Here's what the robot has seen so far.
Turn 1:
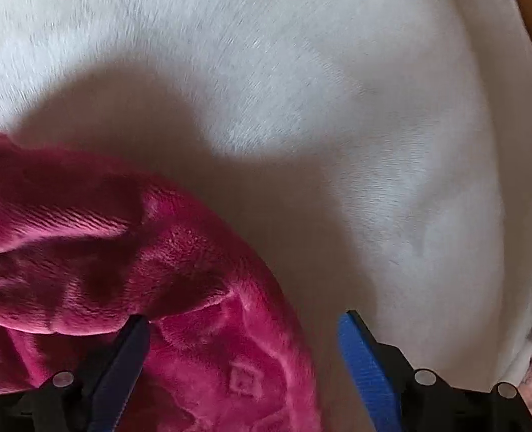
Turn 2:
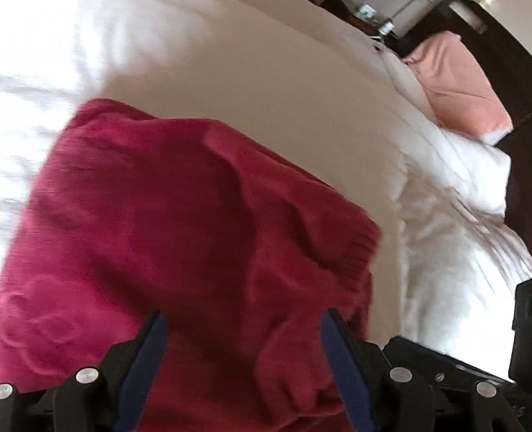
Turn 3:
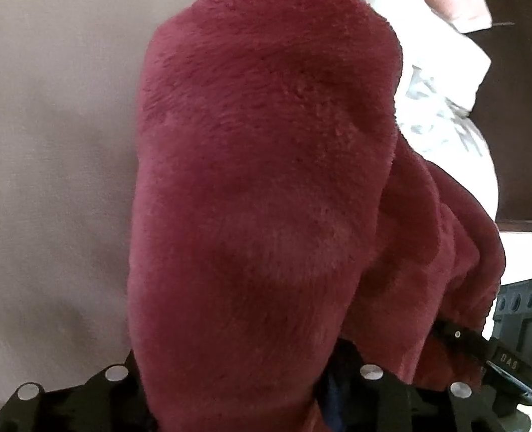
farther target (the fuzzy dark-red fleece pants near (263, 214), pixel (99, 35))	pixel (99, 35)
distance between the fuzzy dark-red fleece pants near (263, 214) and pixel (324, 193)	1.6 cm
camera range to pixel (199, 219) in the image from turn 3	6.9 cm
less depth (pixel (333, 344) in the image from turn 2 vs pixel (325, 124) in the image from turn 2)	pixel (333, 344) in the image from turn 2
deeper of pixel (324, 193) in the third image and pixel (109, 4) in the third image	pixel (109, 4) in the third image
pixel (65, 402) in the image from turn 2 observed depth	5.5 cm
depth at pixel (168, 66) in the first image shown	11.0 cm
